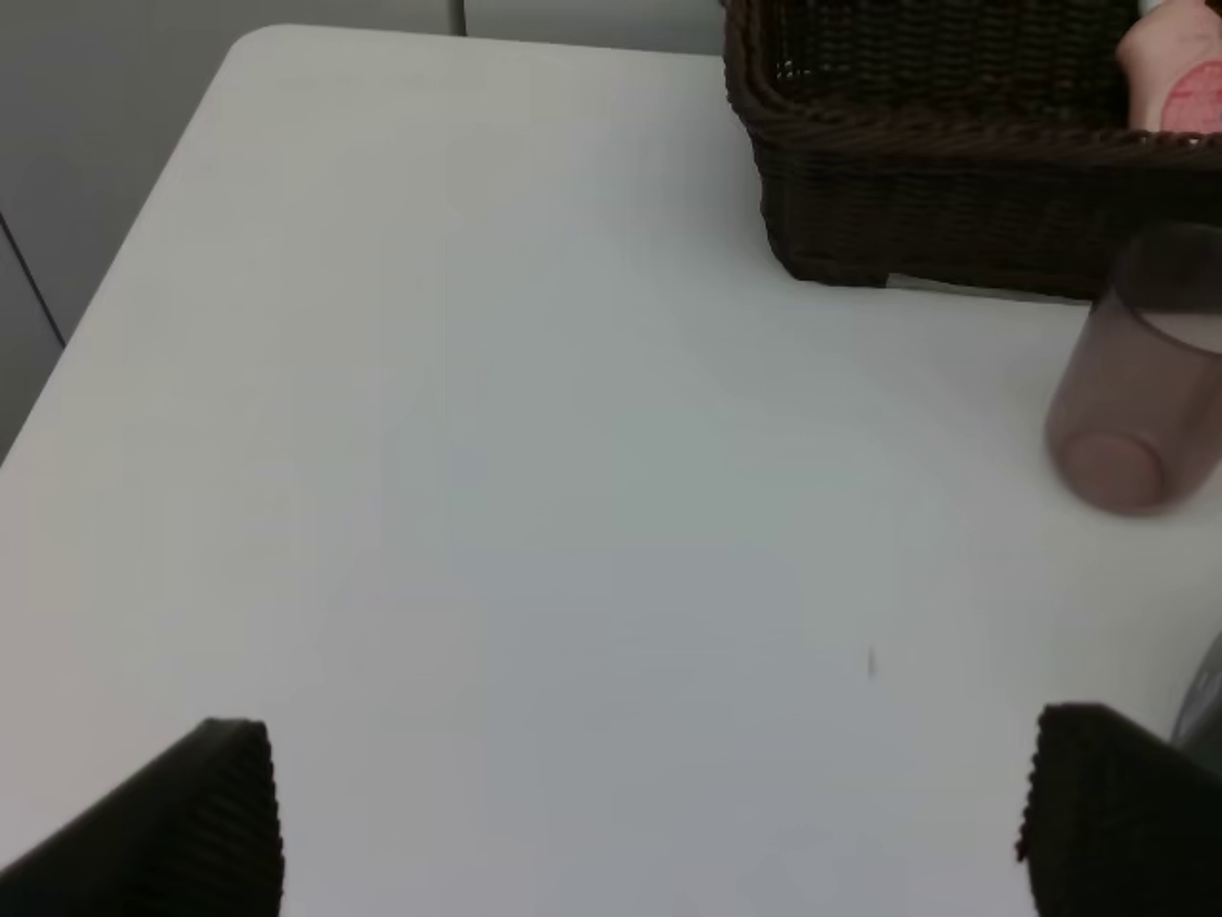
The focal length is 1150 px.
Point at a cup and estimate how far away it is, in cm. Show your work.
Position in the image: (1135, 415)
Endpoints: (1134, 239), (1134, 512)
Size in pixels = 512 - 239 = 273 px
Physical size ≈ 10.6 cm
Depth = focal length × physical size / size in pixels = 1150 × 10.6 / 273 = 44.7 cm
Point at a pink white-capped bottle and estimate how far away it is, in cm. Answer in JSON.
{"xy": [1169, 56], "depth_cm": 53.2}
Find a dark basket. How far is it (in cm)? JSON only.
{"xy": [940, 138], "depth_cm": 44.8}
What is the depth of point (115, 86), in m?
0.70
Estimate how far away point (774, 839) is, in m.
0.37
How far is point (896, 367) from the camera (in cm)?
50.7
